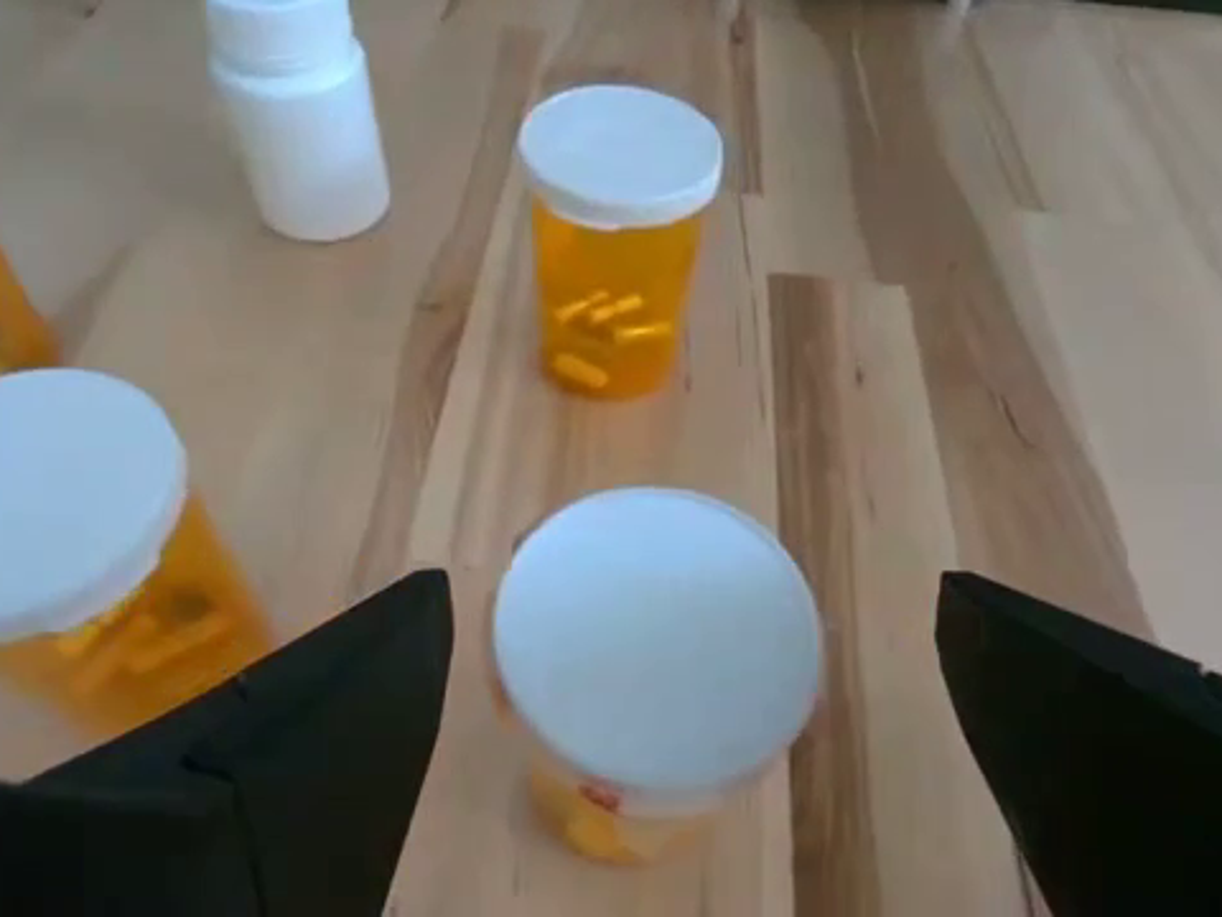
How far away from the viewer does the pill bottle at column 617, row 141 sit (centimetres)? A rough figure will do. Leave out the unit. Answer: 18
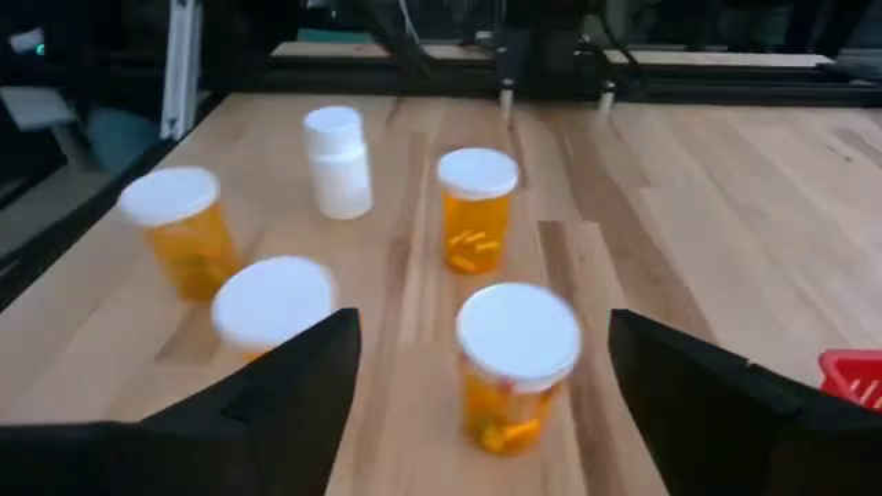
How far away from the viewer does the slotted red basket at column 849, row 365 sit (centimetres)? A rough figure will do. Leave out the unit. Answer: 17
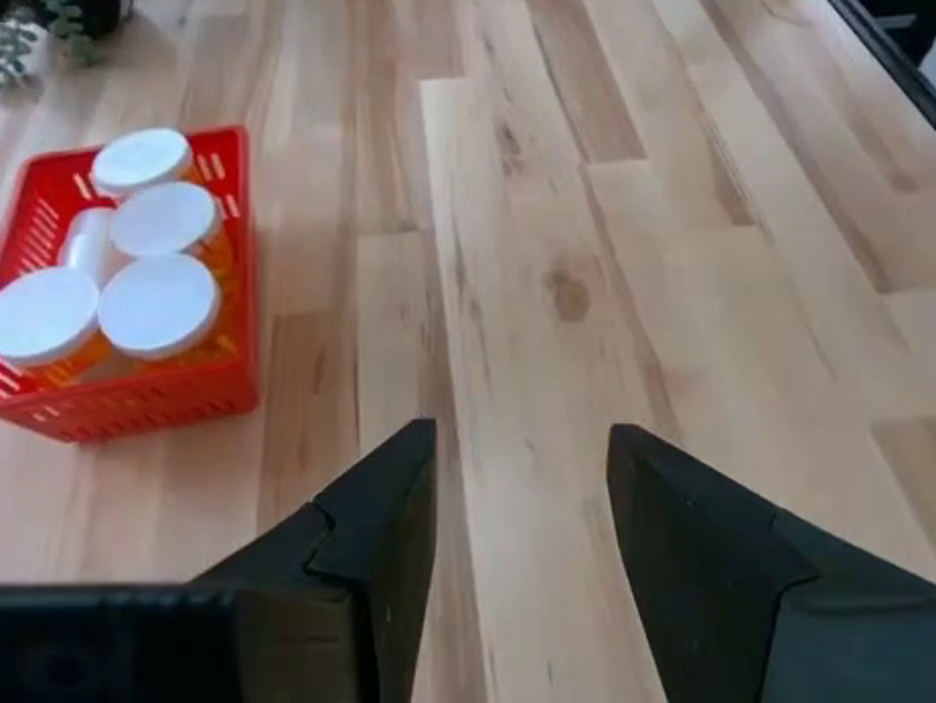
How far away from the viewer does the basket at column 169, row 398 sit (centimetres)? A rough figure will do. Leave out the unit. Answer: 27
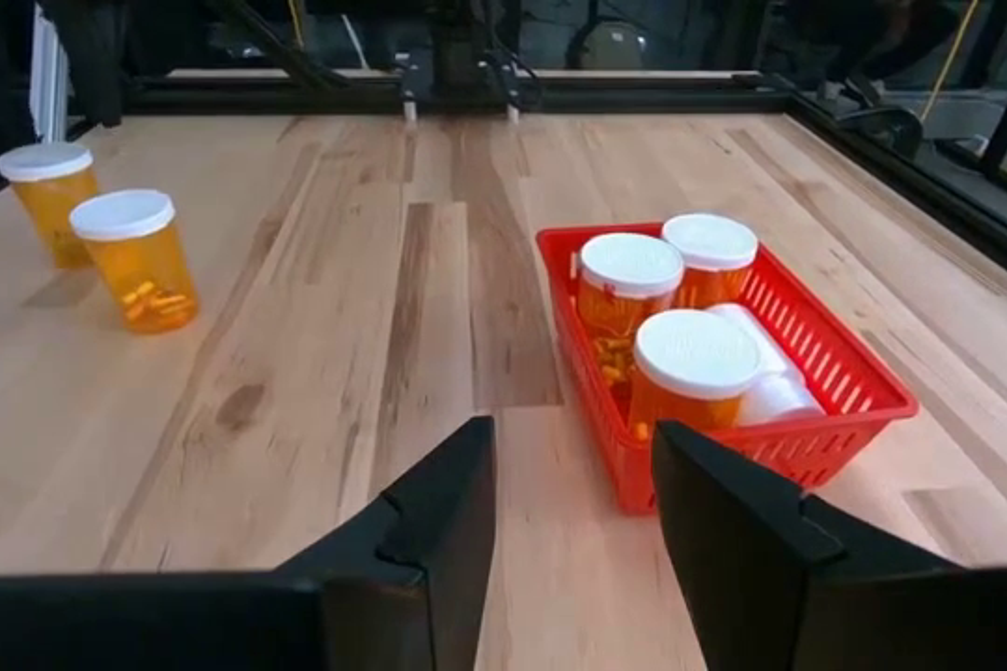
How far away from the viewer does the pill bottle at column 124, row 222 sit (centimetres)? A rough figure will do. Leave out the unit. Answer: 29
